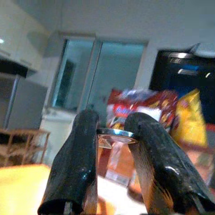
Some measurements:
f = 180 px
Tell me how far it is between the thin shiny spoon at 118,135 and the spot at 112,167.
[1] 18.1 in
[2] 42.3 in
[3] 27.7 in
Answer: 1
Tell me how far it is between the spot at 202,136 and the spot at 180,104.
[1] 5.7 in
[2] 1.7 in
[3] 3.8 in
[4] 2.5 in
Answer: 3
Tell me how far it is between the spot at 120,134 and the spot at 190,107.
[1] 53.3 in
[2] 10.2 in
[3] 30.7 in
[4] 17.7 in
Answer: 4
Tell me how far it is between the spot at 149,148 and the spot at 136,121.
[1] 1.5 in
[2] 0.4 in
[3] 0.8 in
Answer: 3
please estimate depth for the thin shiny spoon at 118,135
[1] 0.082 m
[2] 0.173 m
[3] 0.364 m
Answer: 1
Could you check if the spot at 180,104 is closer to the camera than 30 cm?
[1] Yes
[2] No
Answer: 2
